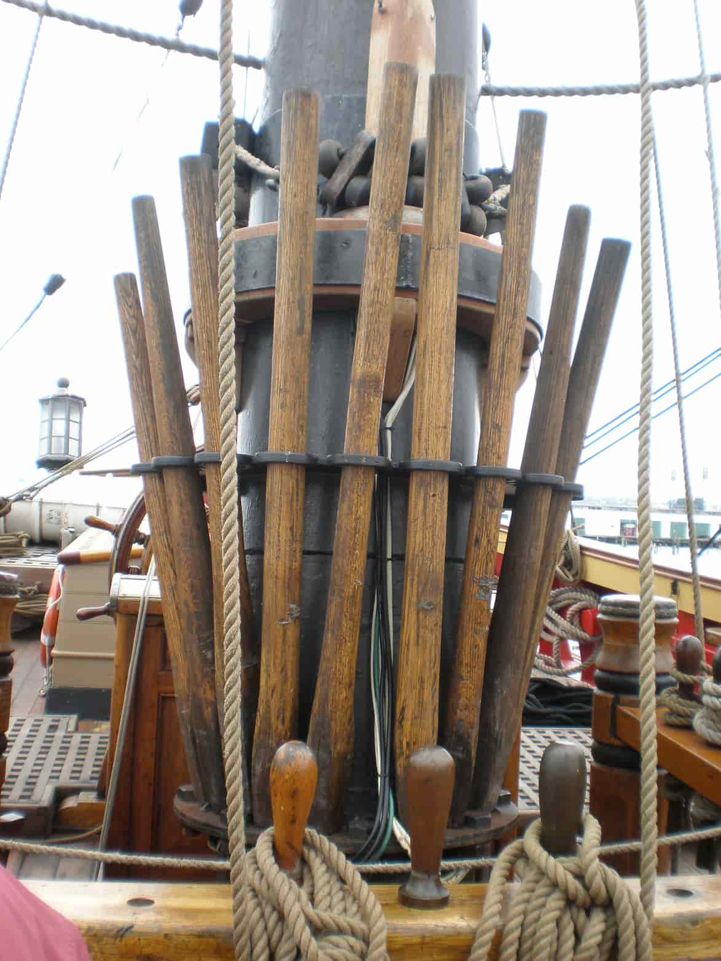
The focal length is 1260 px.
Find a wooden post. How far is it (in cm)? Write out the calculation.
Position in the image: (359, 438)
Edge pixels: (325, 831), (400, 64)
Size in pixels = sqrt((400 - 325)**2 + (831 - 64)**2) = 771 px
Physical size ~ 210.7 cm
Depth = focal length * physical size / size in pixels = 1260 * 210.7 / 771 = 344.3 cm
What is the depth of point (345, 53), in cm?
395.1
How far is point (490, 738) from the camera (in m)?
3.61
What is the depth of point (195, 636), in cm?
359.3
